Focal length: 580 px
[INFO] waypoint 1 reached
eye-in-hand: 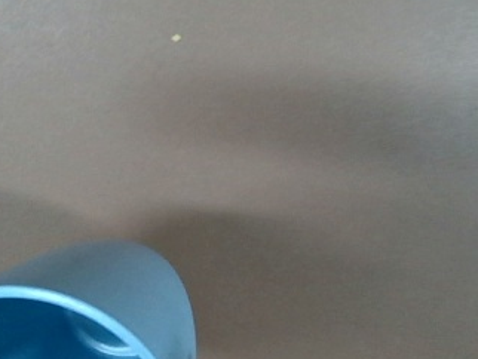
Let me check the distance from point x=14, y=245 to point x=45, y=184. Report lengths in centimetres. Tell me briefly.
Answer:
About 3.4 cm apart.
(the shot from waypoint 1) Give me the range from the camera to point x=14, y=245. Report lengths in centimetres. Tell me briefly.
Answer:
Roughly 27.0 cm.
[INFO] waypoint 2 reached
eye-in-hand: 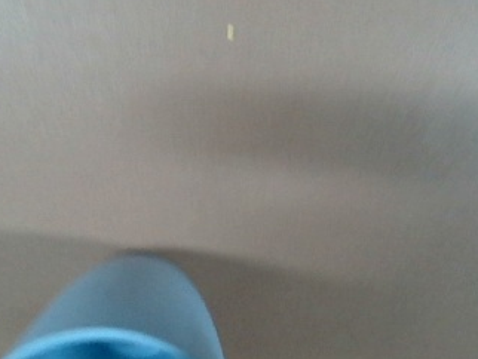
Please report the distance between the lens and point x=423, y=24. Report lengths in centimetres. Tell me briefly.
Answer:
Roughly 24.7 cm.
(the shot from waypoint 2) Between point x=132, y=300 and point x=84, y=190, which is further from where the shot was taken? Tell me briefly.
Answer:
The farther one is point x=84, y=190.
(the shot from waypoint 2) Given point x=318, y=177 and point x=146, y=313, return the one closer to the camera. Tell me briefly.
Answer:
It looks like point x=146, y=313 is nearer.
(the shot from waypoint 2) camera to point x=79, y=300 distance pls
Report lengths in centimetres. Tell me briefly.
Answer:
The camera is 19.5 cm from point x=79, y=300.
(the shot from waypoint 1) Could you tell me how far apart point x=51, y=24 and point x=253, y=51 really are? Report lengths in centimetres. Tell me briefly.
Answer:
About 9.0 cm, straight-line.
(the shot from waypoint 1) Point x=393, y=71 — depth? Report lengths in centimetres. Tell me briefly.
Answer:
Around 27.4 cm.
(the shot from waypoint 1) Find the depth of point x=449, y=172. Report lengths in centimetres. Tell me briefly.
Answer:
Somewhere near 28.8 cm.
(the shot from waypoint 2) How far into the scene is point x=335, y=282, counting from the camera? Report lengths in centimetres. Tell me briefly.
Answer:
Somewhere near 26.7 cm.
